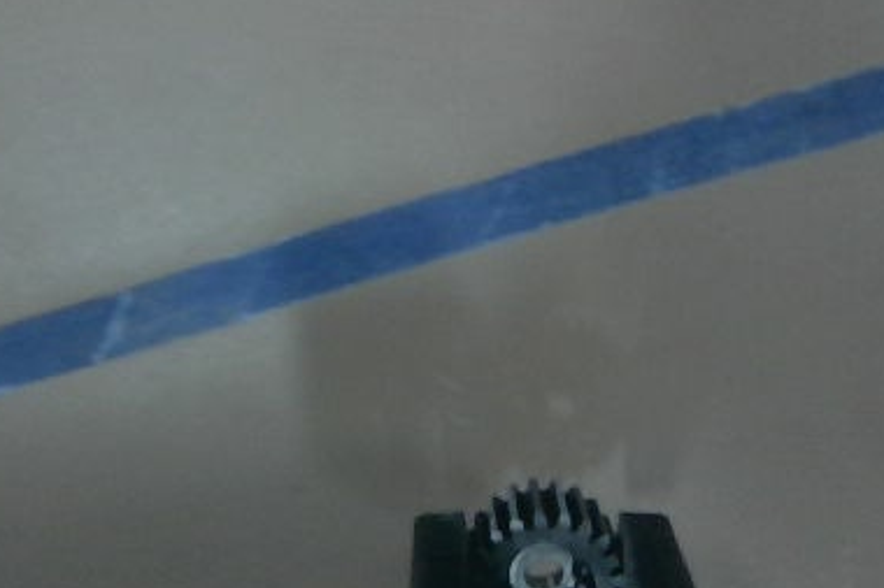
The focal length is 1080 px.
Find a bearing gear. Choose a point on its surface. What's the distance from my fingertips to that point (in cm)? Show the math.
Where the fingertips would meet: at (541, 581), depth ≈ 16.0 cm
Bearing gear: at (547, 545), depth ≈ 14.7 cm
Forward = object depth - fingertip depth = 14.7 - 16.0 = -1.3 cm
Right of the fingertips ≈ 0.0 cm
Down from the fingertips ≈ -1.0 cm
Distance = √(forward² + right² + down²) = √((-1.3)² + 0.0² + (-1.0)²) = 1.6 cm
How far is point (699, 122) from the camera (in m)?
0.165
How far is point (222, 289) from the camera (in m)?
0.168
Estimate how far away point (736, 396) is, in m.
0.174
